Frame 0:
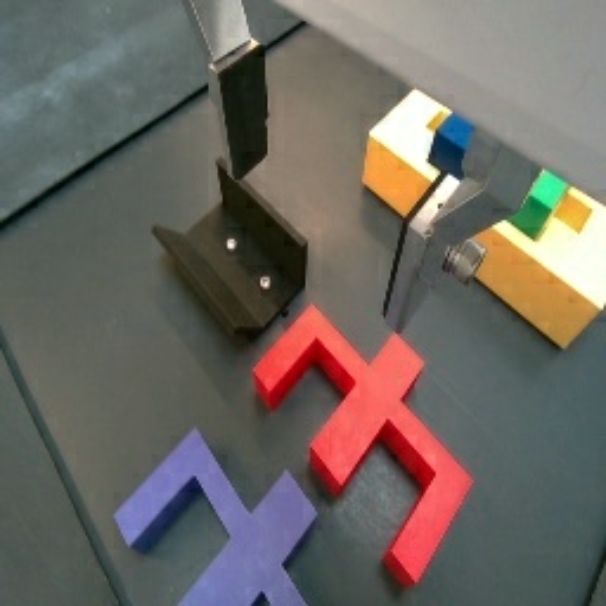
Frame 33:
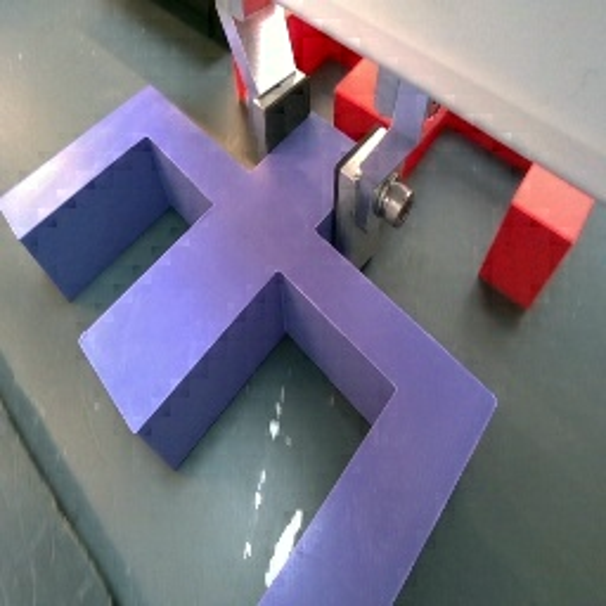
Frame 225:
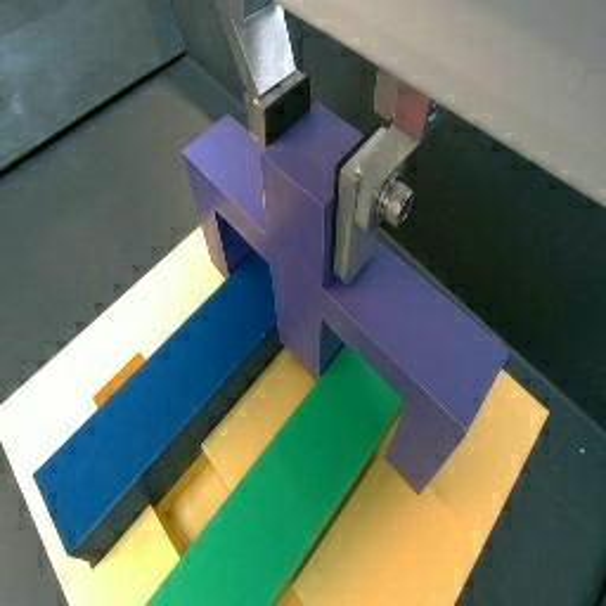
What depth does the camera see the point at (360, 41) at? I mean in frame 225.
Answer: 7.8 centimeters.
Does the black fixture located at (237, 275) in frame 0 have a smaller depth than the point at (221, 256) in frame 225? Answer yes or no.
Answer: No.
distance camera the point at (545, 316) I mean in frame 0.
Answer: 32.3 centimeters.
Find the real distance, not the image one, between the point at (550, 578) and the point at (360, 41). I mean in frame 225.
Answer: 26.4 centimeters.
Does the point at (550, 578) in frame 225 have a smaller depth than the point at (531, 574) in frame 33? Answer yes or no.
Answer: No.
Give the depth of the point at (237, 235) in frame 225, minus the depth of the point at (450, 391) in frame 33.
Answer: 11.9 centimeters.
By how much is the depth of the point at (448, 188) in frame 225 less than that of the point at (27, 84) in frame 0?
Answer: 11.5 centimeters.
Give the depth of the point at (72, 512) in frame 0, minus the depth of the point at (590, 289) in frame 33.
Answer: 12.6 centimeters.
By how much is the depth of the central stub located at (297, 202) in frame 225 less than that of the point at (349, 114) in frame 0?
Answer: 34.2 centimeters.
